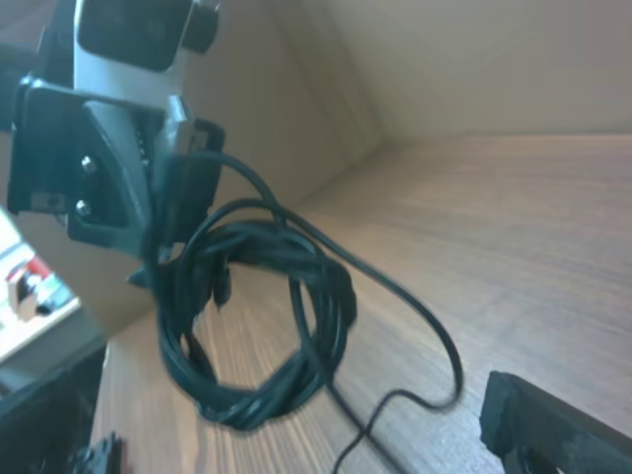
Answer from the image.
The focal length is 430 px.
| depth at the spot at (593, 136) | 0.574 m |
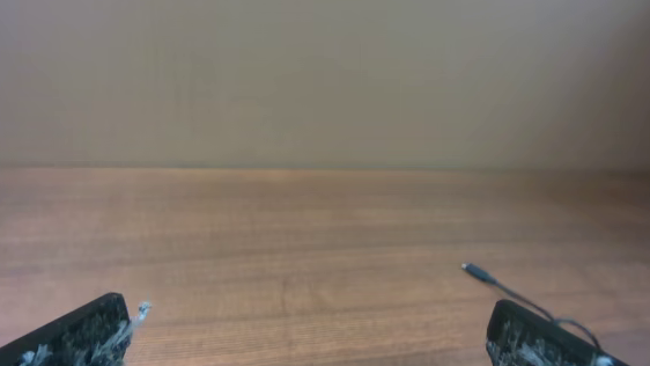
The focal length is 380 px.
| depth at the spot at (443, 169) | 0.721 m |
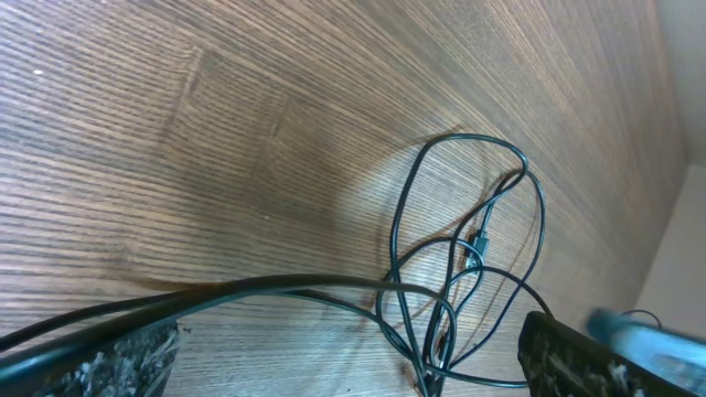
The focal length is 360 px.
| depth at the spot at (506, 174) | 0.276 m |
